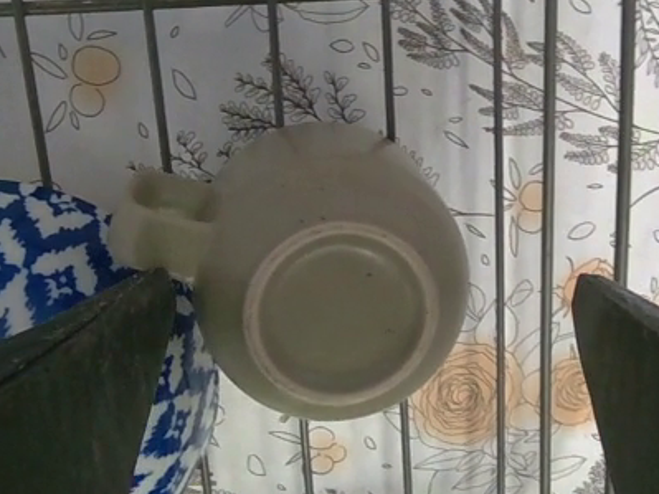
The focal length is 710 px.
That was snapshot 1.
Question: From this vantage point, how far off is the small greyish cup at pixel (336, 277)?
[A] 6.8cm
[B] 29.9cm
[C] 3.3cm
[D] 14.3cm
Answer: D

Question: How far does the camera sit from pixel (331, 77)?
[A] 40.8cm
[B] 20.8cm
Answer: B

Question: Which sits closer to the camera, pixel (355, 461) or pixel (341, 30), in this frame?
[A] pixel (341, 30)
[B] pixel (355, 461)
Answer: A

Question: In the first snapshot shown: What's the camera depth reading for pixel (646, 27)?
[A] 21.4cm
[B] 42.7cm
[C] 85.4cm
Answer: A

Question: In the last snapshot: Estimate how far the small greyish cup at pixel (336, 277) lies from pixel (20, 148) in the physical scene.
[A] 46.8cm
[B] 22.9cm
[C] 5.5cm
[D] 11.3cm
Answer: D

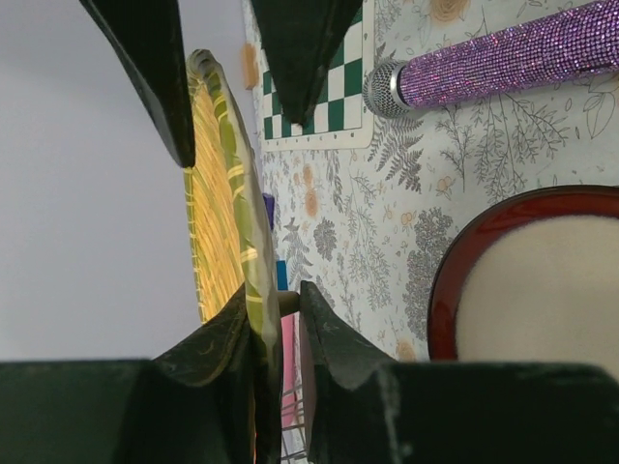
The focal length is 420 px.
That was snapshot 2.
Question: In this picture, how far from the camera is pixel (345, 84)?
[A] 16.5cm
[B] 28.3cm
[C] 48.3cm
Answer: C

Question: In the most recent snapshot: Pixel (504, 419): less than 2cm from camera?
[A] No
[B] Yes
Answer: A

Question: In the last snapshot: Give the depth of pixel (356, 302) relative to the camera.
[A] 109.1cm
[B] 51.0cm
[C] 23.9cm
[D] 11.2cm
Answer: B

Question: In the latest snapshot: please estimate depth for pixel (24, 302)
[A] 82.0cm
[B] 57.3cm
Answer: B

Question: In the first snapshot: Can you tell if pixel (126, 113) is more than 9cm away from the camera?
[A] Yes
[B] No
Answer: A

